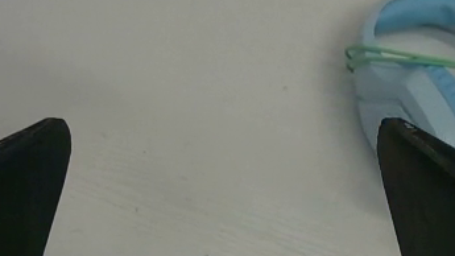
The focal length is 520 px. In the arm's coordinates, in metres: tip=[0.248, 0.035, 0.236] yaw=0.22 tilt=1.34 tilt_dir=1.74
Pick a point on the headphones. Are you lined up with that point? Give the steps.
Headphones: at (413, 90)
Spot straight below the gripper: (158, 243)
Offset right in the image ≈ 0.166 m
Offset up in the image ≈ 0.096 m
Image right, in the arm's axes = (cos(yaw), sin(yaw)) = (cos(0.22), sin(0.22)) = (0.976, 0.218)
Image up, in the arm's axes = (-sin(yaw), cos(yaw)) = (-0.218, 0.976)
Move = offset right * image right + offset up * image up = 0.166 * (0.976, 0.218) + 0.096 * (-0.218, 0.976) = (0.141, 0.130) m
New position = tip + move = (0.248, 0.035) + (0.141, 0.130) = (0.389, 0.165) m
Distance to move = sqrt(0.141^2 + 0.130^2) = 0.192 m
Lined up (within 0.02 m)? 0.192 >= 0.02, so no
